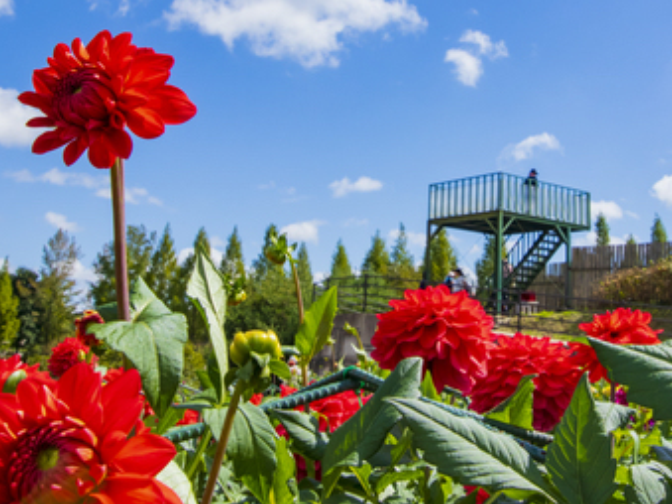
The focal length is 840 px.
| distance from camera to the green leaf at column 470, row 449 | 0.455 meters |
